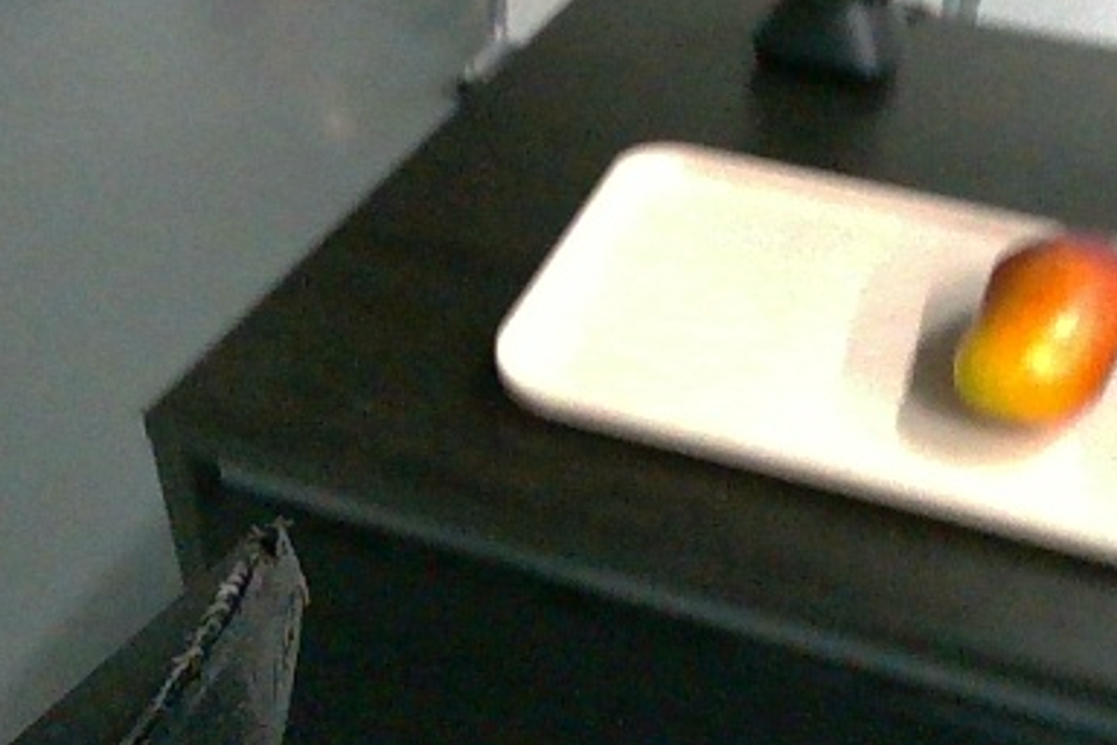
**Question:** depth from camera for the mango
Use inches. Roughly is fine.
**Answer:** The camera is 18in from the mango.

**Question:** depth from camera for the tray
Use inches. Roughly is fine.
**Answer:** The camera is 21in from the tray.

**Question:** width check, the mango vs 4in: is it wider
Return a boolean.
**Answer:** False

